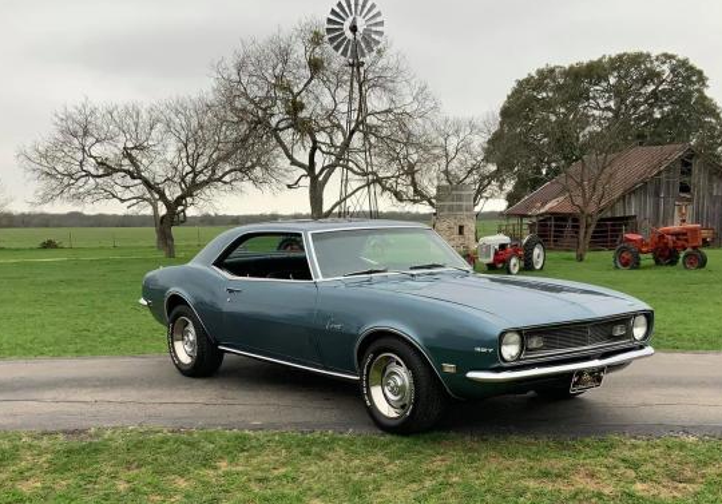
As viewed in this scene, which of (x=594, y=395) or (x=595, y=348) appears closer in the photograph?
(x=595, y=348)

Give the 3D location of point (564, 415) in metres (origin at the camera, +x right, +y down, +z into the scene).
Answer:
(1.56, 1.25, 5.62)

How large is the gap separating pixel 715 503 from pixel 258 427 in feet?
9.95

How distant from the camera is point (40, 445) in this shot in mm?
4989

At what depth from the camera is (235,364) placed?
778 centimetres

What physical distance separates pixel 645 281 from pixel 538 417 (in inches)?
604

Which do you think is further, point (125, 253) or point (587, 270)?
point (125, 253)

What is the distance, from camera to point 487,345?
450cm

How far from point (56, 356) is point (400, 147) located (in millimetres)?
26553

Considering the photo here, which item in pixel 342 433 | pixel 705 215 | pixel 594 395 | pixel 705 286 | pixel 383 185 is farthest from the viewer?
pixel 705 215

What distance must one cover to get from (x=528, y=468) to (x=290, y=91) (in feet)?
112

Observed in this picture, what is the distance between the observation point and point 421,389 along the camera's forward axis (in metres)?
4.80

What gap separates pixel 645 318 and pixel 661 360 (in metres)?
2.75

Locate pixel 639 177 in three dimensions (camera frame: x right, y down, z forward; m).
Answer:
(16.14, -4.34, 42.47)

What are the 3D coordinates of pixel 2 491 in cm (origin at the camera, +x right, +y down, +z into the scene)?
(-202, 135, 419)

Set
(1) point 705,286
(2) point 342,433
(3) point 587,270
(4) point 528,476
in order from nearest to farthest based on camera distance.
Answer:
(4) point 528,476 < (2) point 342,433 < (1) point 705,286 < (3) point 587,270

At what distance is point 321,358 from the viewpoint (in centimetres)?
558

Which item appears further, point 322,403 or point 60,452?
point 322,403

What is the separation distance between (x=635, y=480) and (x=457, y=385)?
45.6 inches

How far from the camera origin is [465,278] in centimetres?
595

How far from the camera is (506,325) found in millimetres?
4569

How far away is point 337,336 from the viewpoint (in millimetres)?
5356

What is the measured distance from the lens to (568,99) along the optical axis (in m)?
53.8
